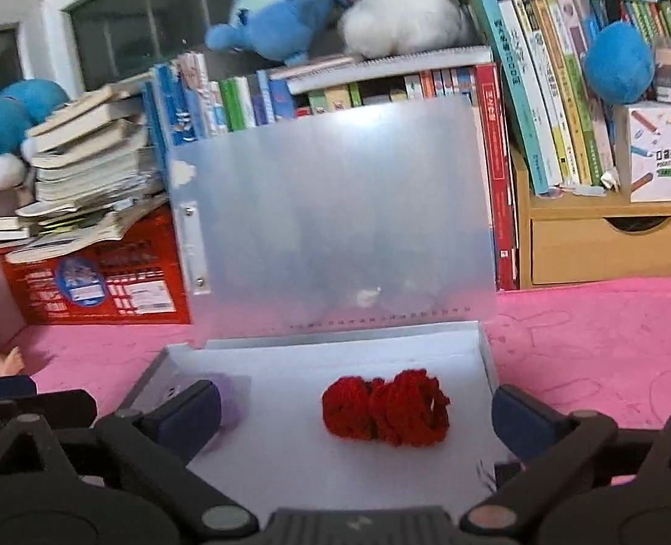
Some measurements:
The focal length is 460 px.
Compute the norm of the vector from the spot at [278, 125] to the spot at [196, 248]. I need it in inches. Just the number.
=> 6.0
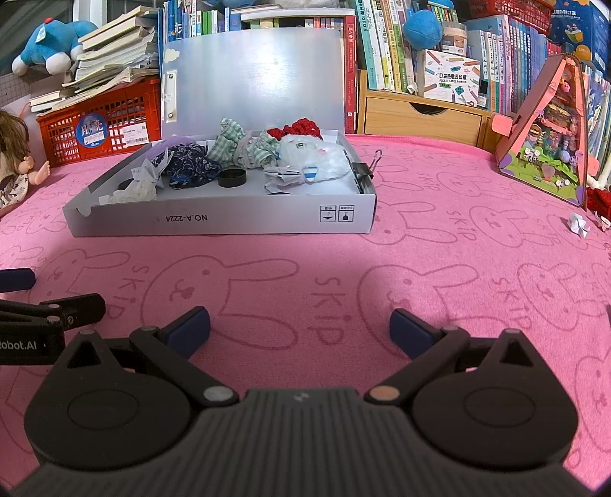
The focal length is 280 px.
Compute the norm of the vector from the spot at [338, 356] to the spot at [322, 309]. I need it in inches. Just the number.
=> 1.3
